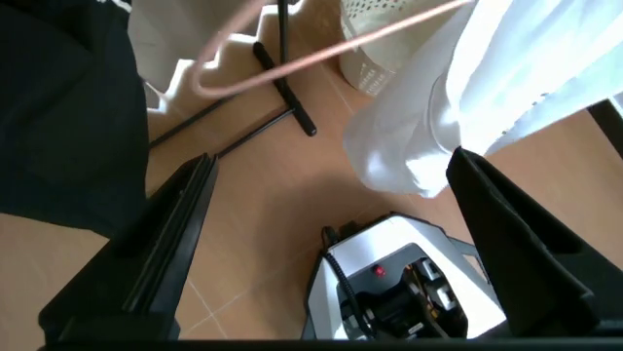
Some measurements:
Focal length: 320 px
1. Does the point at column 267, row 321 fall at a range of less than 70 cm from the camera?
No
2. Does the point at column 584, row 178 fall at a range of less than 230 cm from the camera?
Yes
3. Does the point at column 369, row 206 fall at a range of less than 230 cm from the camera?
Yes
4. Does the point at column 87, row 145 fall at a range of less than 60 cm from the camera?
Yes
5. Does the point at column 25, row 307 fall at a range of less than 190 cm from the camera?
Yes
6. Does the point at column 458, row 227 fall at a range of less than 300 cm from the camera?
Yes
